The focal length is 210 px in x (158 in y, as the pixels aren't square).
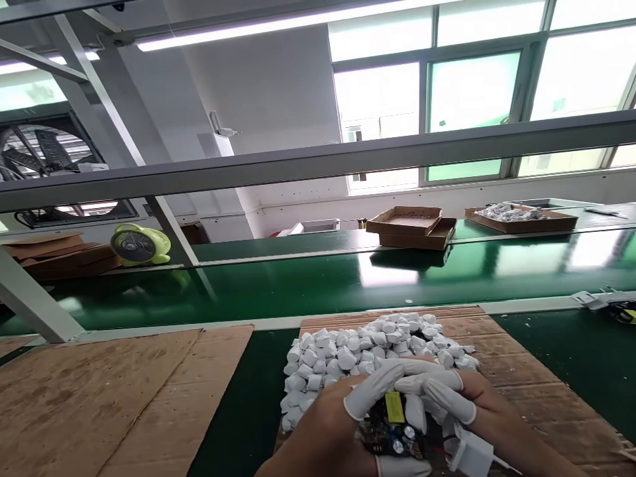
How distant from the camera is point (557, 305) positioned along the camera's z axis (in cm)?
40.2

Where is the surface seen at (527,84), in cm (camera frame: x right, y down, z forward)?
(174.5, -169.4, 156.5)

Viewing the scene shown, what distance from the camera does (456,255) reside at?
92.87 inches

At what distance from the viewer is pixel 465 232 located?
99.6 cm

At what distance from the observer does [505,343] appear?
330mm

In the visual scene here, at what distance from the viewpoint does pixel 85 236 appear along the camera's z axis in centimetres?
151.1

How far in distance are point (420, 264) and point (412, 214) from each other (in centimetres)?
41.2

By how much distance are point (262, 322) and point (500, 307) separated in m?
0.518

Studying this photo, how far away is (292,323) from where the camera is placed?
0.466 meters

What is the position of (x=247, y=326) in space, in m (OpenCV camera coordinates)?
(-0.157, 0.263, 0.485)

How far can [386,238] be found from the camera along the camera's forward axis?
85.5 cm

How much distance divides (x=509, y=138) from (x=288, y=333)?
0.635 meters

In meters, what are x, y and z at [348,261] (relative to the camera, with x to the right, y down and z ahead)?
(0.387, 0.377, 2.515)

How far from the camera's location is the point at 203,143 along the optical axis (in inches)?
14.58

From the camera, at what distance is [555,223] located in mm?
765
